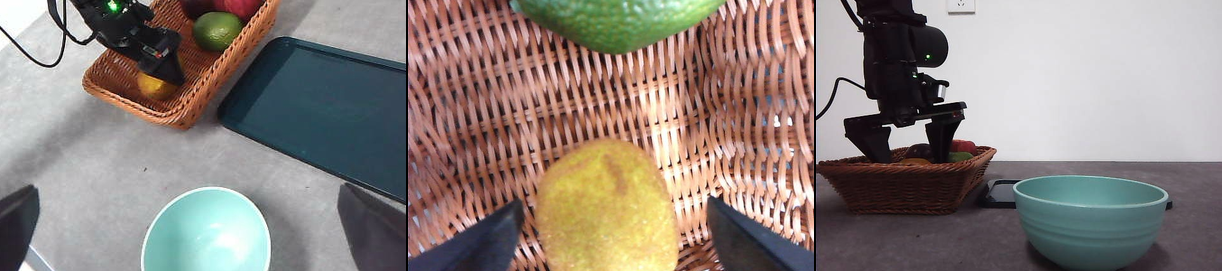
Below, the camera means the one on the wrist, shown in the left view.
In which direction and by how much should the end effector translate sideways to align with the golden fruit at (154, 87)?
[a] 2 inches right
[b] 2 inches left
b

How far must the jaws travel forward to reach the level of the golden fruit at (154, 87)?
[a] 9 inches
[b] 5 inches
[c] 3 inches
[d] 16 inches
d

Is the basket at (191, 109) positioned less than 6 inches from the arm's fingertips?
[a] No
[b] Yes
a

